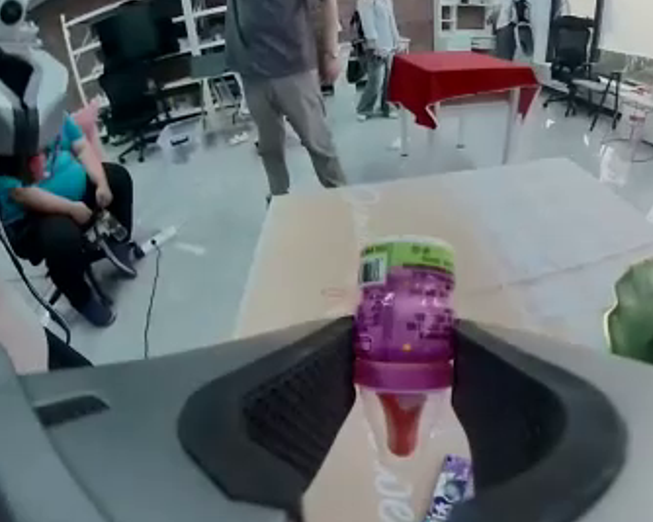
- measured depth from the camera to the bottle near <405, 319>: 100 mm.
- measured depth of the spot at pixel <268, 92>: 1160 mm.
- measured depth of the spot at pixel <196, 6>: 3151 mm.
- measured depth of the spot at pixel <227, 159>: 2721 mm.
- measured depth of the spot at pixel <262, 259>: 427 mm.
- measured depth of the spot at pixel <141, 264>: 1786 mm.
